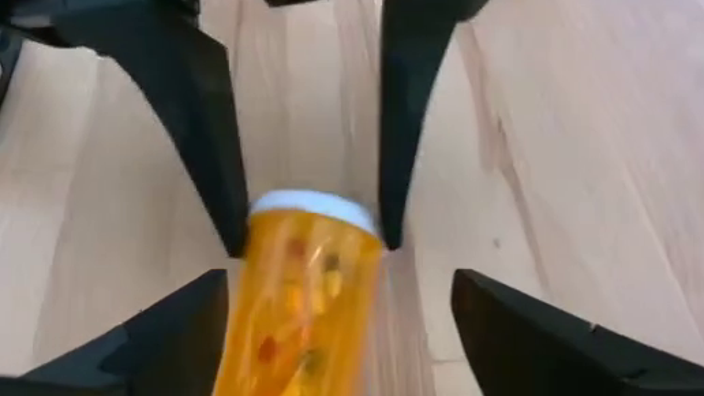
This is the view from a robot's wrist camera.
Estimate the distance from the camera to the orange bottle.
10.9 centimeters
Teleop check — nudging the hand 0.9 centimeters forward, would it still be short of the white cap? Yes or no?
yes
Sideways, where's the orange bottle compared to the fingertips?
1.3 centimeters left
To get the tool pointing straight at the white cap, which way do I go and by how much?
0.7 centimeters left, 1.5 centimeters up
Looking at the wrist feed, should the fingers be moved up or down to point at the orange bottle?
down
